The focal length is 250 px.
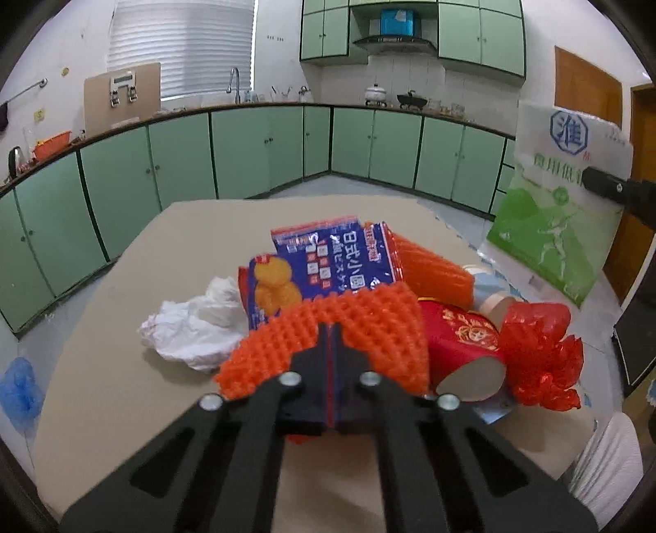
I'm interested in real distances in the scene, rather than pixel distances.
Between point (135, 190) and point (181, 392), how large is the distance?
146.2 cm

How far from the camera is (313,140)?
2185mm

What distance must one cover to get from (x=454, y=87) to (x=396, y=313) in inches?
110.88

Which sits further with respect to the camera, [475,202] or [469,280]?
[475,202]

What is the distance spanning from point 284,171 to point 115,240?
1.475 metres

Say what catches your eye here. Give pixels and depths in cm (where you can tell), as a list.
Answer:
- desk (122, 369)
- orange foam net (387, 328)
- blue snack wrapper (328, 258): 19.6 cm
- crumpled white tissue (192, 328): 18.1 cm
- red paper cup (463, 344): 14.4 cm

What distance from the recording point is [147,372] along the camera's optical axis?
16.6 centimetres

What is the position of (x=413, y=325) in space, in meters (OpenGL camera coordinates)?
(0.042, -0.028, -0.121)

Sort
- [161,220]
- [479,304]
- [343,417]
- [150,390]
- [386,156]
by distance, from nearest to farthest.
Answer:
[343,417]
[150,390]
[479,304]
[161,220]
[386,156]

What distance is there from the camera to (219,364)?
17.9 cm

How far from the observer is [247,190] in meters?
1.803

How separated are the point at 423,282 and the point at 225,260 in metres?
0.242

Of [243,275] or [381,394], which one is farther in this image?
[243,275]

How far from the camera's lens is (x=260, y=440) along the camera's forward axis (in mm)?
51

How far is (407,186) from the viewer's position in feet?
7.226

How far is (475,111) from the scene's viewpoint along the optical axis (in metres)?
1.849

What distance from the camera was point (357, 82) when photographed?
2372 mm

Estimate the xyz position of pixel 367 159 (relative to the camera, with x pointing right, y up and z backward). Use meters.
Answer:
(0.367, 1.079, -2.291)
